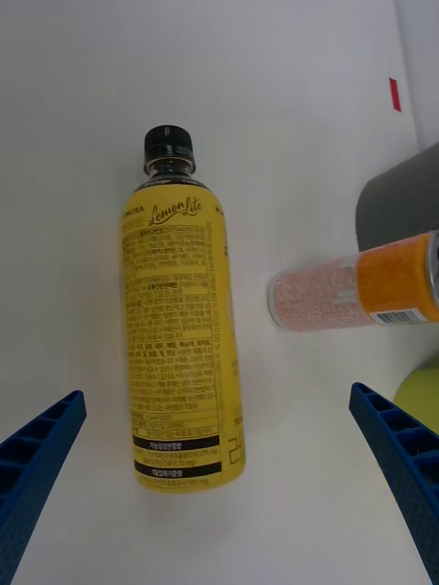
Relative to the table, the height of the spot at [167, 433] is 5.5 cm.
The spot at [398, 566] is 0.0 cm above the table.
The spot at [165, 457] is 5.3 cm above the table.
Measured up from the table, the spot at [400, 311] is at 11.1 cm.
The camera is 22.8 cm above the table.
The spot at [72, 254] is 0.0 cm above the table.
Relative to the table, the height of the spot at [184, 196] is 6.3 cm.
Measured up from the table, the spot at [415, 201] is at 6.6 cm.
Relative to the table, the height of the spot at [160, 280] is 5.6 cm.
